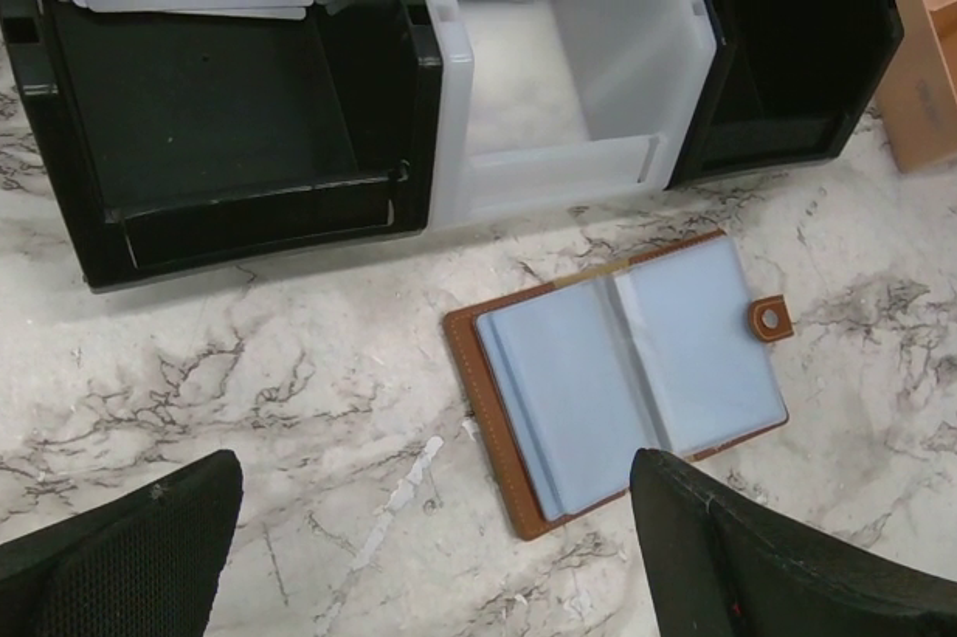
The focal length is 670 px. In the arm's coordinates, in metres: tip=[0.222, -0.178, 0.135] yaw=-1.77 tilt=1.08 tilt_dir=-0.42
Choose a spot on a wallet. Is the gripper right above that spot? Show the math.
Wallet: at (614, 364)
Going straight down, the gripper lands at: (327, 475)
Gap right in the picture ≈ 0.128 m
Gap up in the picture ≈ 0.049 m
Picture right, in the arm's axes = (cos(yaw), sin(yaw)) = (cos(-1.77), sin(-1.77)) = (-0.198, -0.980)
Picture up, in the arm's axes = (-sin(yaw), cos(yaw)) = (0.980, -0.198)
Move = gap right * picture right + gap up * picture up = 0.128 * (-0.198, -0.980) + 0.049 * (0.980, -0.198) = (0.023, -0.135) m
Goal = tip + move = (0.222, -0.178) + (0.023, -0.135) = (0.245, -0.313) m
Length of the move = sqrt(0.023^2 + (-0.135)^2) = 0.137 m
Lined up (within 0.02 m)? 0.137 >= 0.02, so no
